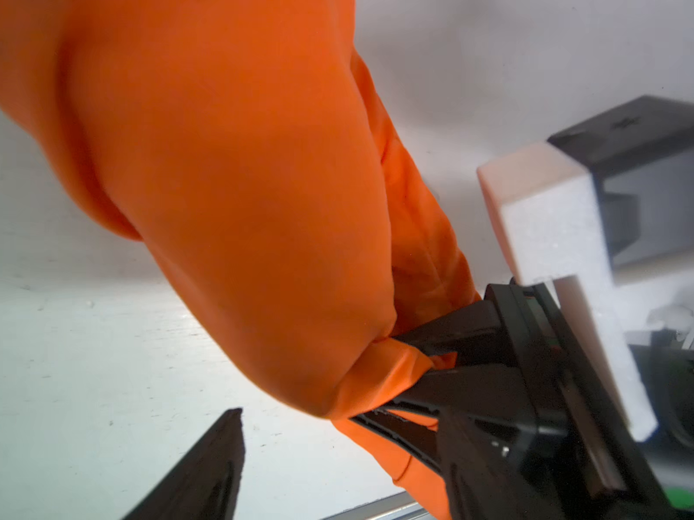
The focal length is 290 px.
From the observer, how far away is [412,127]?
15.4 cm

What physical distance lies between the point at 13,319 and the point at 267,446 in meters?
0.135

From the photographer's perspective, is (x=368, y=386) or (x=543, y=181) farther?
(x=368, y=386)

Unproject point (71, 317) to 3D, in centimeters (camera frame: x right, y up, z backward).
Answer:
(-11.8, -2.3, -12.4)

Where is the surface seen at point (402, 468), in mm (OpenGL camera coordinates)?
(27, -96, -145)

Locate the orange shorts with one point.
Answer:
[249, 180]

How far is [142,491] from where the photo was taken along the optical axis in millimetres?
158

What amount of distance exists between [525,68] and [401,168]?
0.338ft

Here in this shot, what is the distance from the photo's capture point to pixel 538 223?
0.252ft

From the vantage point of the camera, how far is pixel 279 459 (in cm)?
18.4

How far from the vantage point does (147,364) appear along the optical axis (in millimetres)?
140

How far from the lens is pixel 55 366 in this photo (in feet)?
0.416

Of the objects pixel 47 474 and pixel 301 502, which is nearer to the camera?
pixel 47 474

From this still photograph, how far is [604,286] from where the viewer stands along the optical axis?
0.080 metres

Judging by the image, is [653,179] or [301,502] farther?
[301,502]

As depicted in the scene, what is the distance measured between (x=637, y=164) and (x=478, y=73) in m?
0.117

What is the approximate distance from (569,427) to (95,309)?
0.623ft

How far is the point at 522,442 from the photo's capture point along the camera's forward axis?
0.335ft
